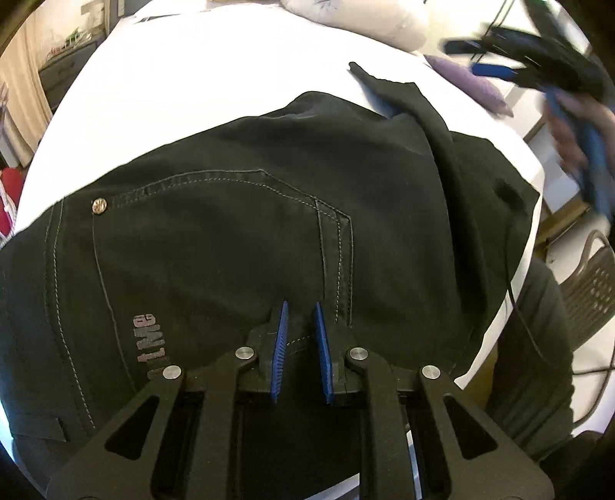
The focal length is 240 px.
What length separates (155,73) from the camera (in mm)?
255

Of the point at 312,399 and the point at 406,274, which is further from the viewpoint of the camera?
the point at 406,274

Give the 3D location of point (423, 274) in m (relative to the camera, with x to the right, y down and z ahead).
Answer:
(0.080, 0.017, 0.145)

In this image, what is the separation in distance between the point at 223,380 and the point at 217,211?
0.306 ft

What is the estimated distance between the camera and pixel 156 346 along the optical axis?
0.094 meters

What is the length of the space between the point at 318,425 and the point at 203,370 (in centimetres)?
6.8

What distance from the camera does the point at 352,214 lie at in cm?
14.9

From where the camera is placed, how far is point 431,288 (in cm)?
14.3

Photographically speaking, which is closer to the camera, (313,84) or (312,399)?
(312,399)

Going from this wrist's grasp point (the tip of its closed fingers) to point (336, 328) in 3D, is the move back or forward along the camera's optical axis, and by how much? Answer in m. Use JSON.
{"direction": "back", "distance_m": 0.035}

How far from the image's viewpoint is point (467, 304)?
155 mm

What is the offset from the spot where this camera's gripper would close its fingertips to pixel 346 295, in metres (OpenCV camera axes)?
(0.024, -0.009, -0.002)

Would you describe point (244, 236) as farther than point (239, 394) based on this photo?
Yes

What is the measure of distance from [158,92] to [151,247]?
0.280 meters

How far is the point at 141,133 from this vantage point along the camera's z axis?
191 millimetres

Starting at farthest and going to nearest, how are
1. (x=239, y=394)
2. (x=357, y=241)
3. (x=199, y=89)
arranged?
(x=199, y=89)
(x=357, y=241)
(x=239, y=394)

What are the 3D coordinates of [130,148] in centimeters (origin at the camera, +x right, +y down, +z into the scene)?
(-18.2, -10.5, 17.9)

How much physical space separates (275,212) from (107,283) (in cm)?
10.7

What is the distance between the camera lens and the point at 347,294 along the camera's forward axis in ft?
0.422

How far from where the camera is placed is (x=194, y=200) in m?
0.126

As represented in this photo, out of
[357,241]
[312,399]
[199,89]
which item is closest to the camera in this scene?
[312,399]

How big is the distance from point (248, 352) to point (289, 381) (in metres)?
0.041

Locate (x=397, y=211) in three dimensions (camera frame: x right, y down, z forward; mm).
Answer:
(66, -27, 158)

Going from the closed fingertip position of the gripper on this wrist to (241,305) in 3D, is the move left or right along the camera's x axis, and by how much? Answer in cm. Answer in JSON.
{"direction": "left", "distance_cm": 3.2}

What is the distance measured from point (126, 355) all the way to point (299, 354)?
91 millimetres

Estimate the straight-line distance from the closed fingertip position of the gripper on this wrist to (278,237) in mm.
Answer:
44

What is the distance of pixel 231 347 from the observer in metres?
0.104
